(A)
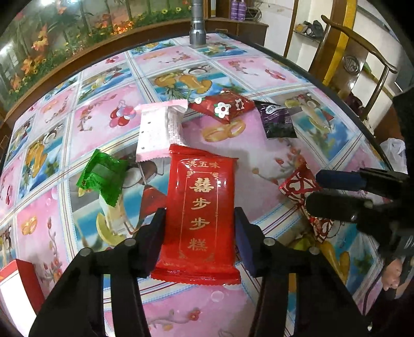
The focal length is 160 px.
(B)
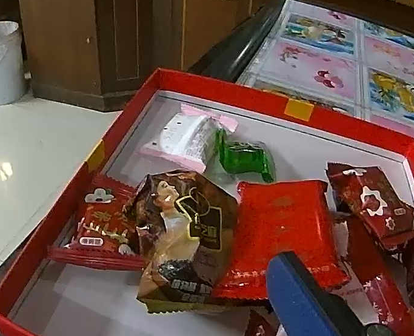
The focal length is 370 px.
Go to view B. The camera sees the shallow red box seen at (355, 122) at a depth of 32cm.
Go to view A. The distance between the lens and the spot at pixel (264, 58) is 30cm.
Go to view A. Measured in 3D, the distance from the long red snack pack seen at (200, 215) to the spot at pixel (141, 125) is 11cm.
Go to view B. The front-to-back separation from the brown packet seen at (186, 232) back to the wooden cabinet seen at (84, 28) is 126cm.
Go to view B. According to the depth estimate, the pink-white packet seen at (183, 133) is 28cm from the camera.
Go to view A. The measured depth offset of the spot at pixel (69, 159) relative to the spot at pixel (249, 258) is 9cm.
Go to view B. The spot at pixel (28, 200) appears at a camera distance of 124cm.
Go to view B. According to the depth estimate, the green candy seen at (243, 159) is 27cm from the camera.
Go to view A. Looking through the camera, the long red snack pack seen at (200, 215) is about 11cm away.
